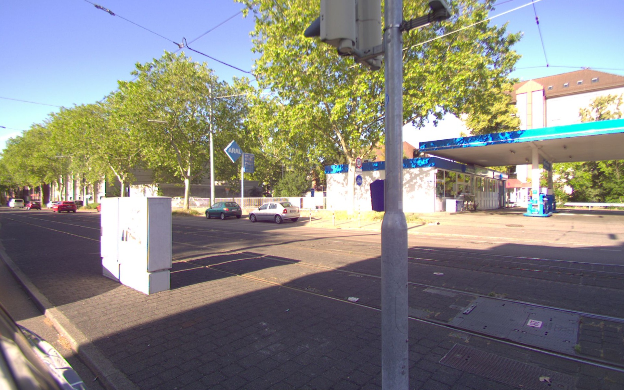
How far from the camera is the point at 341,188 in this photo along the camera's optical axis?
92.0 feet

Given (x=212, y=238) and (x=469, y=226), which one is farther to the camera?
(x=469, y=226)

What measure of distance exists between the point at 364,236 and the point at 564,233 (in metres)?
7.98

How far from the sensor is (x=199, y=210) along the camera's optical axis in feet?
117

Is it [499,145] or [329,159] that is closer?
[499,145]

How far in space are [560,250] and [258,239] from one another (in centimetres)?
890

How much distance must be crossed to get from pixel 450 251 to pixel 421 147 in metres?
16.2

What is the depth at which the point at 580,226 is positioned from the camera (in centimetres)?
1498

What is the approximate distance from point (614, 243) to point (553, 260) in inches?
246

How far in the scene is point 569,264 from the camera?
6668 mm

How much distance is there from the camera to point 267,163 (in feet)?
186

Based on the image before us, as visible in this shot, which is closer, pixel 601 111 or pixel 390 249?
pixel 390 249

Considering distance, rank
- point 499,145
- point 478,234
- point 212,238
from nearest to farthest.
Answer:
point 212,238 < point 478,234 < point 499,145

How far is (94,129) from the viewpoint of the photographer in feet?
130

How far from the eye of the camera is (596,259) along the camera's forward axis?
7.30 metres

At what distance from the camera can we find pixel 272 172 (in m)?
58.6

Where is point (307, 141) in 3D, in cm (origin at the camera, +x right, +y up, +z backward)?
(5, 365, -2327)

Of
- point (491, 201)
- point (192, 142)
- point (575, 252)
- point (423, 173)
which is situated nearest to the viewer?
point (575, 252)

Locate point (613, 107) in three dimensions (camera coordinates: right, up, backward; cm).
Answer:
(4428, 1212, -4689)

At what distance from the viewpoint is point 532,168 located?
49.3 metres

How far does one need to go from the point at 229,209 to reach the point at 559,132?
72.4 feet

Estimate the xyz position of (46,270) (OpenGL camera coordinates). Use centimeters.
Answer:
(-528, -151, -656)

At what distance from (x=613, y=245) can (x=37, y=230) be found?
2374 cm
